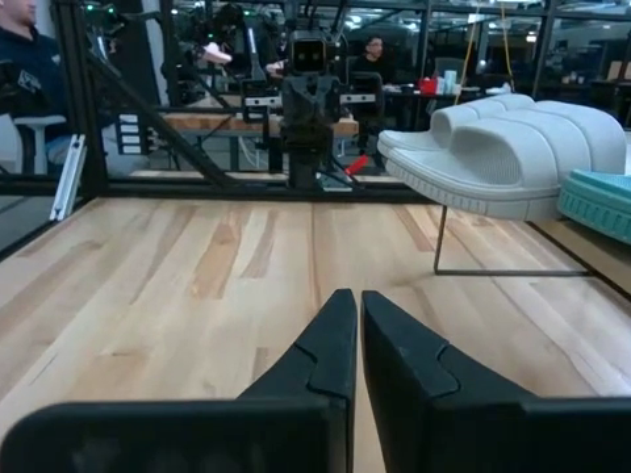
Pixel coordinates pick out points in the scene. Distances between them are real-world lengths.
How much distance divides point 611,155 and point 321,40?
40.7 centimetres

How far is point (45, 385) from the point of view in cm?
33.4

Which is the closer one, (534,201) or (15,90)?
(534,201)

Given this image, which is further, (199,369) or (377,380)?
(199,369)

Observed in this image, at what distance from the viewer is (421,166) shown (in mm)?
285

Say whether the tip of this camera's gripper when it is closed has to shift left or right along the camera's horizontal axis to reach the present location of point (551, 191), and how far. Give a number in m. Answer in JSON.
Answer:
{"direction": "right", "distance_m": 0.130}

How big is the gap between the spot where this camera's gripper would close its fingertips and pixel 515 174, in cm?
19.5

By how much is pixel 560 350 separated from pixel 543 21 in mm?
4971

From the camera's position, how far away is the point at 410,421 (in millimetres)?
70

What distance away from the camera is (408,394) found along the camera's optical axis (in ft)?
0.233

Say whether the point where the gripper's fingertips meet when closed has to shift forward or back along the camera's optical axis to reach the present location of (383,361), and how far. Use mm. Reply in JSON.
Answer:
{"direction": "back", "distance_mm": 25}

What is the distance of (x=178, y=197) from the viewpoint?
29.52 inches

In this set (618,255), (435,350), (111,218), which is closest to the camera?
(435,350)

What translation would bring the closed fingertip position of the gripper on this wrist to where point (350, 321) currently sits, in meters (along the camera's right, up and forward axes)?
(-0.006, 0.001, -0.024)

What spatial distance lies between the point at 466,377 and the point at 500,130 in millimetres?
253

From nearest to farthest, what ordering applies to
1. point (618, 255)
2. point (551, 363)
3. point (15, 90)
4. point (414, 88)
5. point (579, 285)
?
1. point (618, 255)
2. point (551, 363)
3. point (579, 285)
4. point (15, 90)
5. point (414, 88)

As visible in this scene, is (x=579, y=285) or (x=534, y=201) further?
(x=579, y=285)

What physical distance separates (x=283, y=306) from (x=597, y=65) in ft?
16.513

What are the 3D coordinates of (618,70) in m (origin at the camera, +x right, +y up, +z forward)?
(2.658, 1.457, 3.632)

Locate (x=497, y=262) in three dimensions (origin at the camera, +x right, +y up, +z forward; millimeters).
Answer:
(238, -33, 552)

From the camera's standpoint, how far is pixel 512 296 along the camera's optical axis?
0.471 m

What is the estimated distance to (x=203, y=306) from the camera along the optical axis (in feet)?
1.441

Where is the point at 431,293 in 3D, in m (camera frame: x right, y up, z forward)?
(0.129, -0.063, 0.472)

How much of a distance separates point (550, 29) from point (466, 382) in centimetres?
524.6

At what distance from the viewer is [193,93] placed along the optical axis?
77.52 inches

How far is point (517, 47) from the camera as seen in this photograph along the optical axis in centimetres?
432.7

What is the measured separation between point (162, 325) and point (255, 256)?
0.540ft
